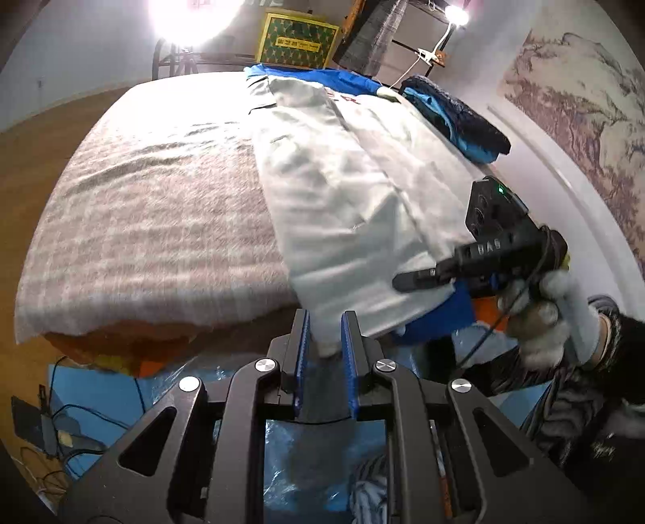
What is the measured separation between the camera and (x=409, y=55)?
1214 millimetres

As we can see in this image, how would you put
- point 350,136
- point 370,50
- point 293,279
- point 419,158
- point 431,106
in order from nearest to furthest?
point 293,279, point 350,136, point 419,158, point 431,106, point 370,50

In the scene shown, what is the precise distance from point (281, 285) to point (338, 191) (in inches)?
4.35

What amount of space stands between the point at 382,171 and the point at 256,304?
0.683 feet

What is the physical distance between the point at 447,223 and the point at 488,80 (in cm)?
153.4

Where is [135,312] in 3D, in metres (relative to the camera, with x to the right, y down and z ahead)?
(-0.166, 0.051, 0.171)

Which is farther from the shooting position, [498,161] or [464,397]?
[498,161]

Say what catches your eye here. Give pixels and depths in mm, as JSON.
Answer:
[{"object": "cream sweatshirt", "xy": [343, 194], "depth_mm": 249}, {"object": "bed", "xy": [153, 226], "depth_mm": 209}]

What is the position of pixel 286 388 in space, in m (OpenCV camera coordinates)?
(-0.013, 0.045, 0.077)

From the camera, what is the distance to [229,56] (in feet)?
2.872

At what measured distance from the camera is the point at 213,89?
16.42 inches

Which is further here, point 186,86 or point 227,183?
point 186,86

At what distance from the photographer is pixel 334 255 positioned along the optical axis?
21.4 centimetres

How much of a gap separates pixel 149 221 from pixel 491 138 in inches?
32.05

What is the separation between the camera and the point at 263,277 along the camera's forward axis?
0.687ft

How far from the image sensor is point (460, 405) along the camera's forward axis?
0.057 m

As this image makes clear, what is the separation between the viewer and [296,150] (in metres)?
0.275

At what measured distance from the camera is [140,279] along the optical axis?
17.9 centimetres
